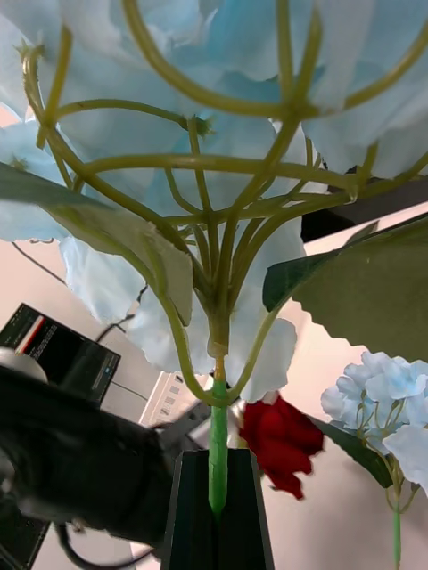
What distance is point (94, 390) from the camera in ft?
6.377

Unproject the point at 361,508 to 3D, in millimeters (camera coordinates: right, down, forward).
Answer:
(150, 220, 342)

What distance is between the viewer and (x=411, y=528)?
0.295 m

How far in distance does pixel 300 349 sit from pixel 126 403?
1819 millimetres

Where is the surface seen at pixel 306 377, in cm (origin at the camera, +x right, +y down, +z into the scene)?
(14.1, 13.3, 51.2)

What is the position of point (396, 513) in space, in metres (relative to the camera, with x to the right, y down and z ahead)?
(0.168, 0.204, 0.311)

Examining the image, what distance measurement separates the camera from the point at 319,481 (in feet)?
1.320

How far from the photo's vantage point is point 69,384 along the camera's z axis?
6.121 feet

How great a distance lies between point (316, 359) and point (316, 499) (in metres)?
0.182

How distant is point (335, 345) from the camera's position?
0.486m

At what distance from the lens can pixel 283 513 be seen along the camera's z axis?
427 mm

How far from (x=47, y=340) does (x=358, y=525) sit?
1.859 metres

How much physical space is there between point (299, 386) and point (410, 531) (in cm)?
23.3

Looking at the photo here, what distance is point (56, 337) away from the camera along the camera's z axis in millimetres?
1925

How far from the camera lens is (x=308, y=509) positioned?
0.397m

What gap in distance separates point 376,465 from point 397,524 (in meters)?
0.066

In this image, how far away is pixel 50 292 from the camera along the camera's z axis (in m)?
2.114

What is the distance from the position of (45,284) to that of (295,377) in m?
1.939
